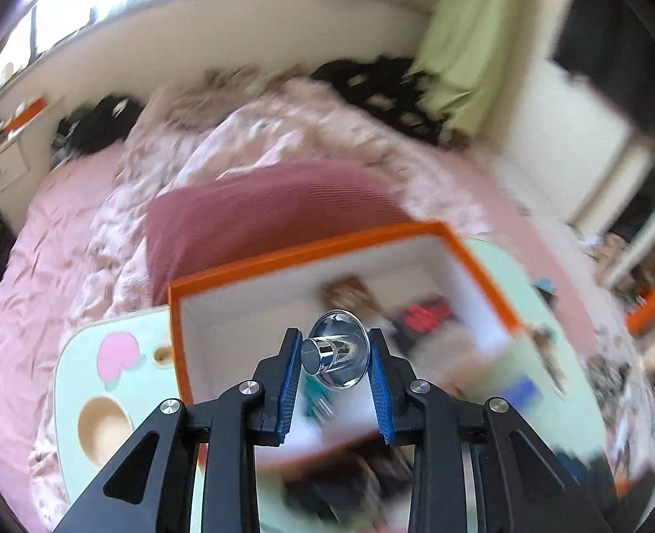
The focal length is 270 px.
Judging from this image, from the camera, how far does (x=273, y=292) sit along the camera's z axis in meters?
0.209

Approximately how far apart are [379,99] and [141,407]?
3.816 ft

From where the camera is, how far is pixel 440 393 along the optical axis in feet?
0.234

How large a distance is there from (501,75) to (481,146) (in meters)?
0.331

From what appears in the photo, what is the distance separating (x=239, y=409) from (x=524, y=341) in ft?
0.960

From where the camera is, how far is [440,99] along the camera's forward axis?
80.2 centimetres

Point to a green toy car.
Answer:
(317, 402)

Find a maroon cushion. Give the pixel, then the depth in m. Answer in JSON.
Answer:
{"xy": [263, 216], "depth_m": 0.247}

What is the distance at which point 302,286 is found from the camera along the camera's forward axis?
215 millimetres

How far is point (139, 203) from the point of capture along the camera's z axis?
46.2 cm

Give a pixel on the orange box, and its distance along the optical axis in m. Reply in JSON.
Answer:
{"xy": [315, 250], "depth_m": 0.198}

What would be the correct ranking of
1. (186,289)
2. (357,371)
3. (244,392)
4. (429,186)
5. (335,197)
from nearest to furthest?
(244,392) < (357,371) < (186,289) < (335,197) < (429,186)

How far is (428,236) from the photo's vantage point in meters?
0.234

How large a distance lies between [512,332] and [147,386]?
0.299 m

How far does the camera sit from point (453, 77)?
690 mm

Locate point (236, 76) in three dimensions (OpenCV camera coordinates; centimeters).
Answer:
(-35.4, -74.1, 80.7)

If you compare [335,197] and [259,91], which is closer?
[335,197]

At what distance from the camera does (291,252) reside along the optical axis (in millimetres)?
194

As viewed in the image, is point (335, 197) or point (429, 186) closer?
point (335, 197)

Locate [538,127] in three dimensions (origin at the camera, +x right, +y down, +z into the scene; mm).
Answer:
(713, -478, 606)
